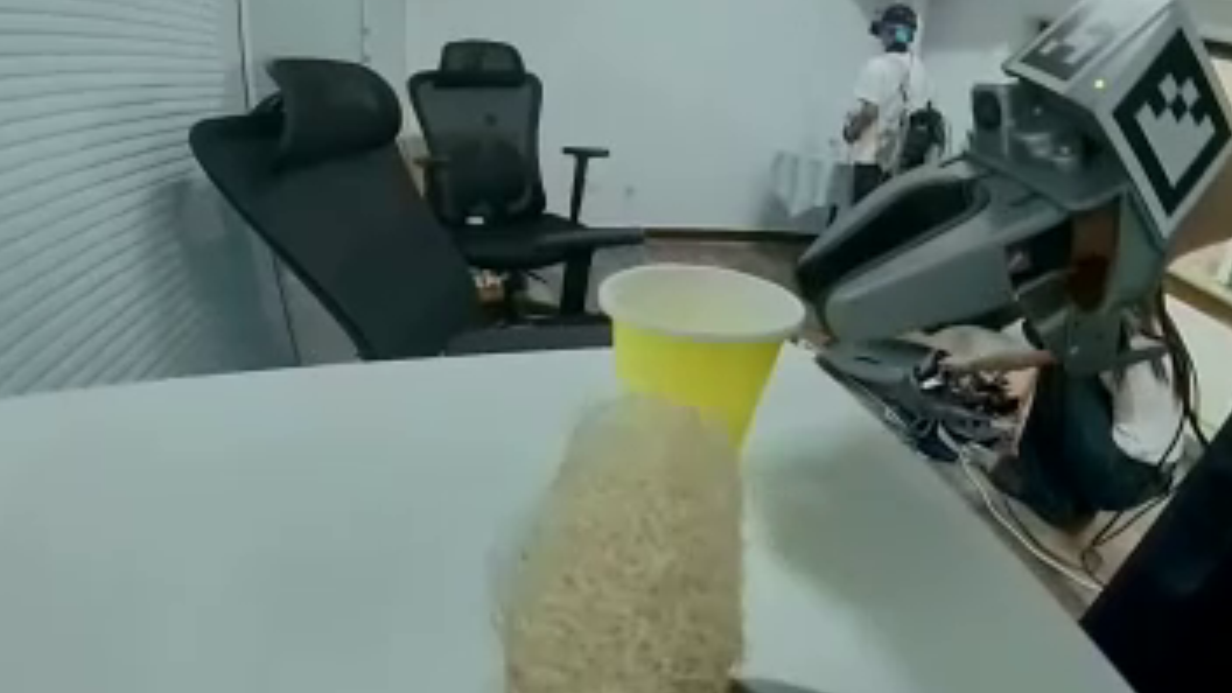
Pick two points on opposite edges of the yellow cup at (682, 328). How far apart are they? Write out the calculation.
Physical size ~ 7.0 cm
Edges: (602, 288), (771, 373)
Size in the image = sqrt((771 - 602)**2 + (373 - 288)**2) = 189 px
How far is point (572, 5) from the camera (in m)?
2.584
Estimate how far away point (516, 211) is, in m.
2.002
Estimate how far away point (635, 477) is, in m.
0.103
